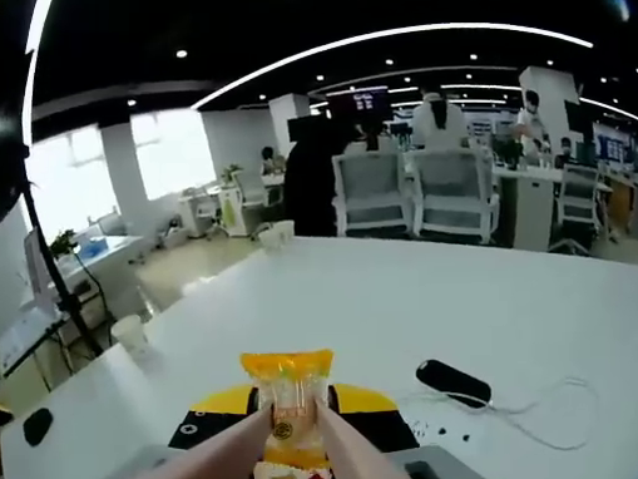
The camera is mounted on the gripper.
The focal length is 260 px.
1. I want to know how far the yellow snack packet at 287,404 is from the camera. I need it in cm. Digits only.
10.3
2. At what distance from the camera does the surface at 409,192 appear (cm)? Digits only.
164.9
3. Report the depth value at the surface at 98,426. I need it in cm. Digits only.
23.9
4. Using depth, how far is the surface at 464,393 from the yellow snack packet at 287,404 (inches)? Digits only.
11.3
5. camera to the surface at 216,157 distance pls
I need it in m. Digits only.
5.039
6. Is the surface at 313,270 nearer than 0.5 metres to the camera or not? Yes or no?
No
